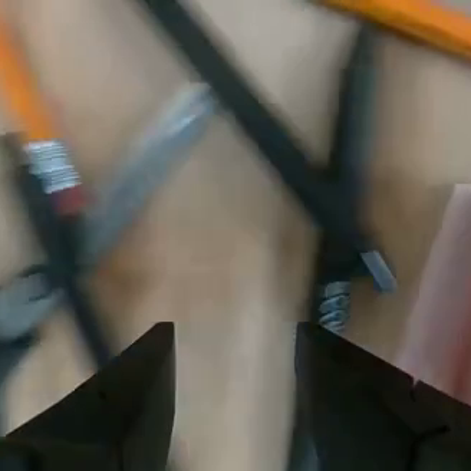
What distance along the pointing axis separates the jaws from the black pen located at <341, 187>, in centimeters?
2.5

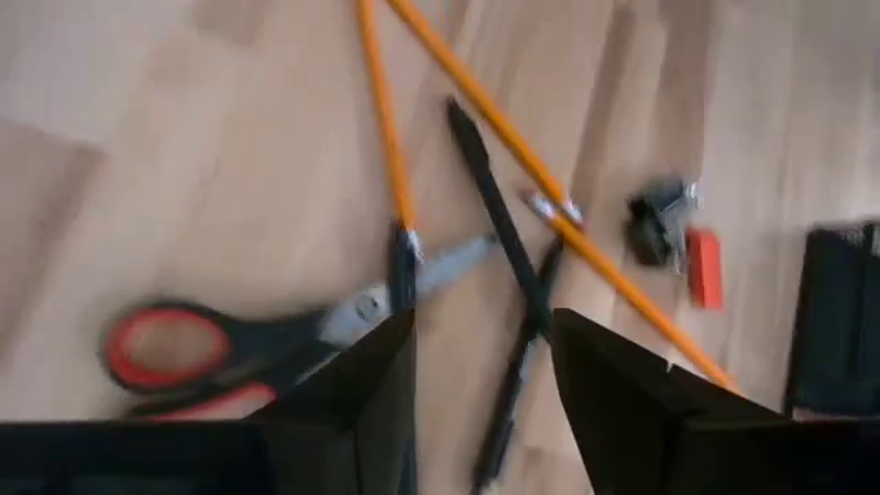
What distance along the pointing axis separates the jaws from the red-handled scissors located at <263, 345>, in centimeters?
7.1

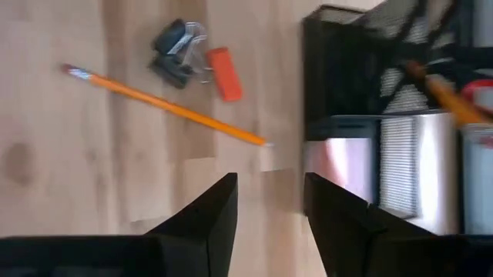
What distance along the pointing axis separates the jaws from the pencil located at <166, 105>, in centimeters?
12.0

